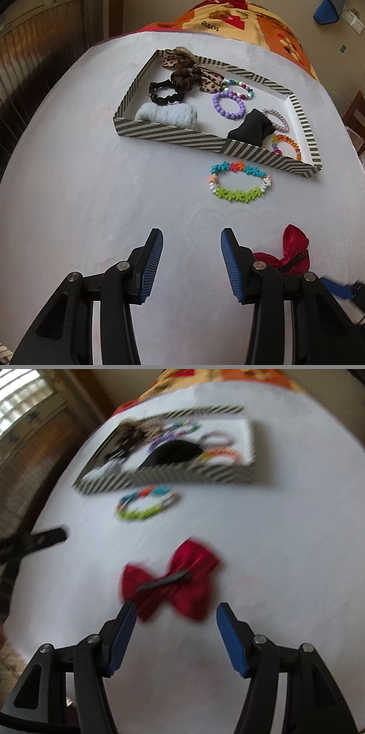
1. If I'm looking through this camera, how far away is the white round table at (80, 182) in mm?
I'd estimate 192mm.
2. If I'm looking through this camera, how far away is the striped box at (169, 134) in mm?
I'd estimate 213mm.
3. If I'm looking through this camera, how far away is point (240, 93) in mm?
I'd estimate 299mm.
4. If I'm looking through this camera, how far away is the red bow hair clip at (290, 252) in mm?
I'd estimate 179mm.
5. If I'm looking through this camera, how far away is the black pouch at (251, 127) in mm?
I'd estimate 223mm.
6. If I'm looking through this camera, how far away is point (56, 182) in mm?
I'd estimate 186mm.
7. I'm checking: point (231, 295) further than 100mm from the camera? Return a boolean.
True
